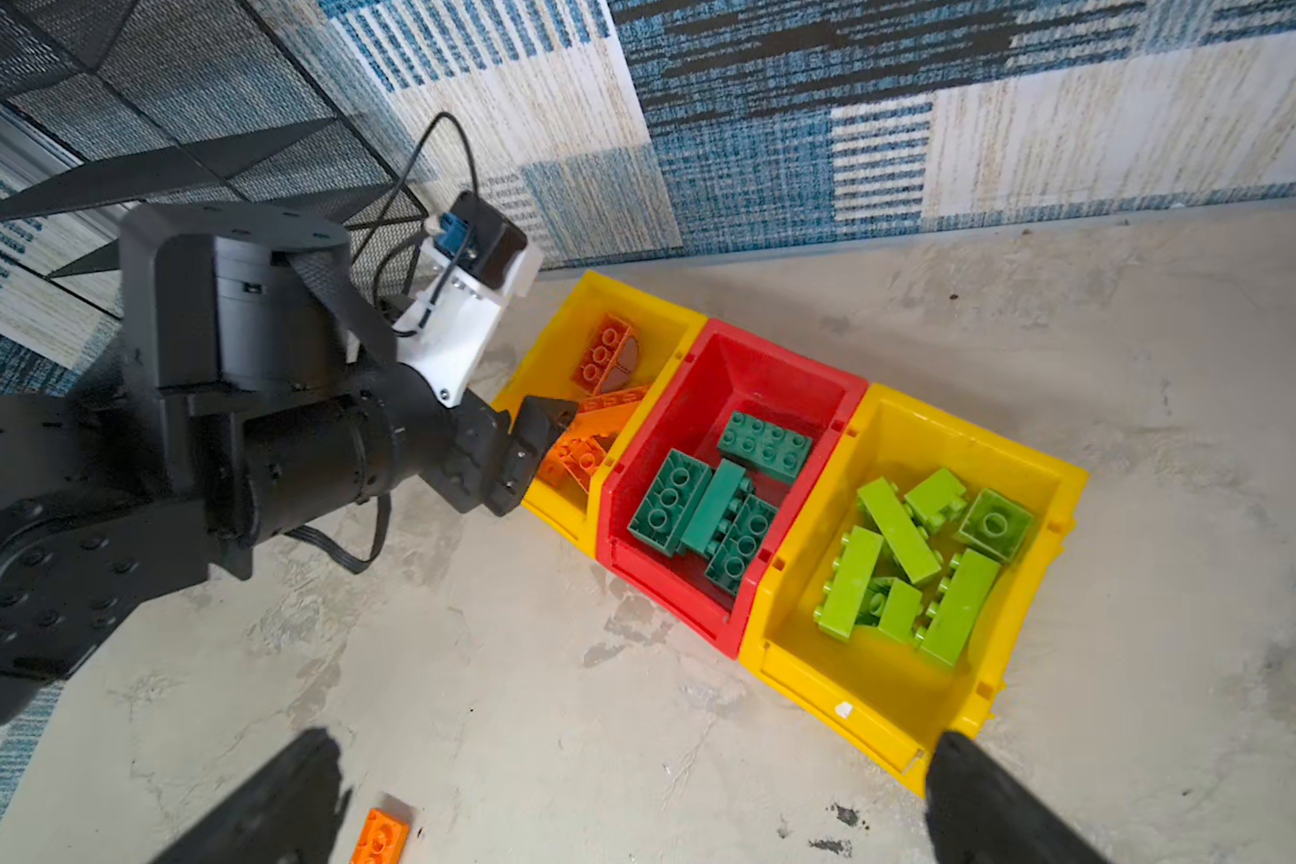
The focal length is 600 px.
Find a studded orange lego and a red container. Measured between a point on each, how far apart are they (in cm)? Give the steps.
Studded orange lego: pixel (385, 835), depth ≈ 42.7 cm
Red container: pixel (740, 373), depth ≈ 45.4 cm
Offset in the image plane ≈ 40.3 cm
Depth offset = 45.4 - 42.7 = 2.7 cm
Distance = √(offset in the image plane² + depth offset²) = √(40.3² + 2.7²) = 40.4 cm
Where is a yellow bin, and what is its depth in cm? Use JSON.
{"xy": [663, 321], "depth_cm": 45.5}
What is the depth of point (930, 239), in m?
0.49
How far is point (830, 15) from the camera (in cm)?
38.9
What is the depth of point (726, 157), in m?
0.49
